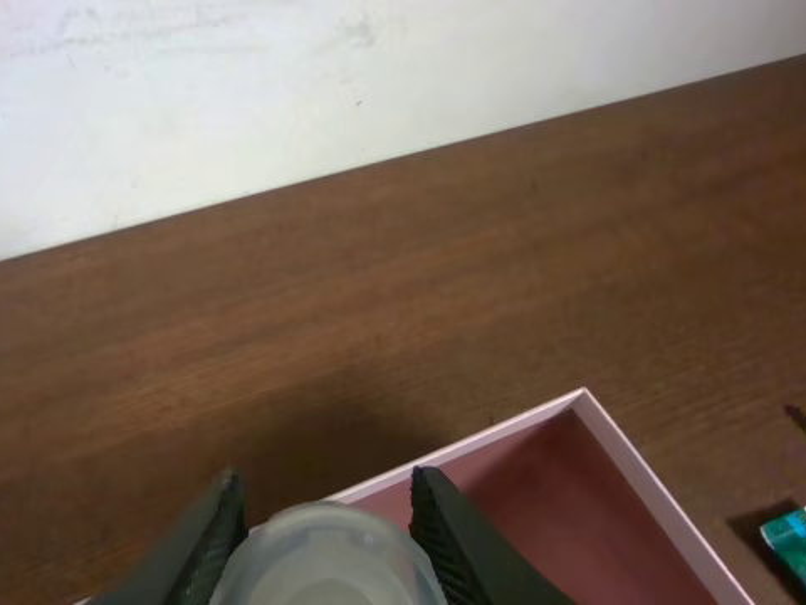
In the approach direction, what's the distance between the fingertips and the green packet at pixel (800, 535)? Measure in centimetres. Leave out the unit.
9.4
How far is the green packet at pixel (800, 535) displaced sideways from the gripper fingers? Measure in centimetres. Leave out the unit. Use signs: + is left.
-20.1
